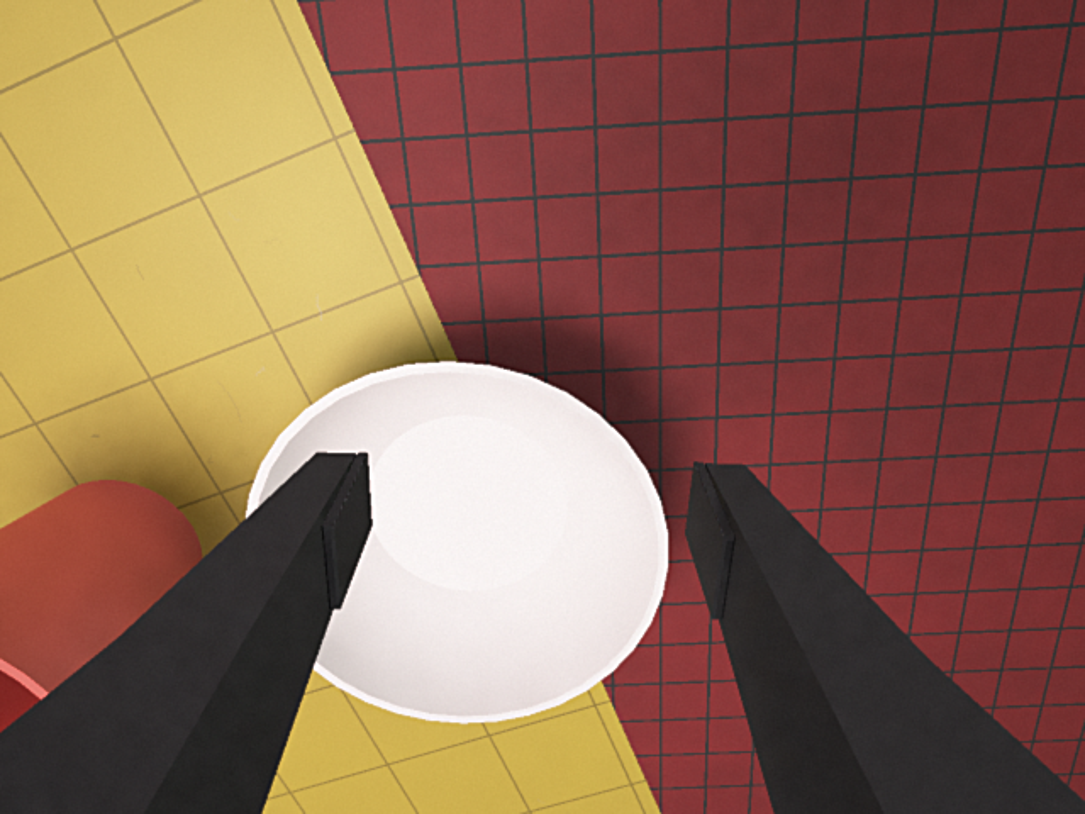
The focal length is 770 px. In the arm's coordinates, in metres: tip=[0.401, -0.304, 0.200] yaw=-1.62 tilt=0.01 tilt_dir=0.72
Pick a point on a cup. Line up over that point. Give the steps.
Cup: pixel (82, 580)
Going straight down, the gripper lands at: (539, 313)
Offset right in the picture ≈ -0.131 m
Offset up in the picture ≈ -0.068 m
Picture right, in the arm's axes = (cos(yaw), sin(yaw)) = (cos(-1.62), sin(-1.62)) = (-0.049, -0.999)
Picture up, in the arm's axes = (-sin(yaw), cos(yaw)) = (0.999, -0.049)
Move = offset right * picture right + offset up * picture up = -0.131 * (-0.049, -0.999) + (-0.068) * (0.999, -0.049) = (-0.062, 0.134) m
New position = tip + move = (0.401, -0.304) + (-0.062, 0.134) = (0.339, -0.170) m
Distance to move = sqrt((-0.062)^2 + 0.134^2) = 0.148 m
Lined up to begin with (within 0.02 m)? 0.148 >= 0.02, so no
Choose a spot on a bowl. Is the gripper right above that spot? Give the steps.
Bowl: pixel (482, 541)
Going straight down, the gripper lands at: (539, 313)
Offset right in the picture ≈ -0.019 m
Offset up in the picture ≈ -0.086 m
Picture right, in the arm's axes = (cos(yaw), sin(yaw)) = (cos(-1.62), sin(-1.62)) = (-0.049, -0.999)
Picture up, in the arm's axes = (-sin(yaw), cos(yaw)) = (0.999, -0.049)
Move = offset right * picture right + offset up * picture up = -0.019 * (-0.049, -0.999) + (-0.086) * (0.999, -0.049) = (-0.085, 0.023) m
New position = tip + move = (0.401, -0.304) + (-0.085, 0.023) = (0.316, -0.281) m
Distance to move = sqrt((-0.085)^2 + 0.023^2) = 0.088 m
Lined up (within 0.02 m)? 0.088 >= 0.02, so no
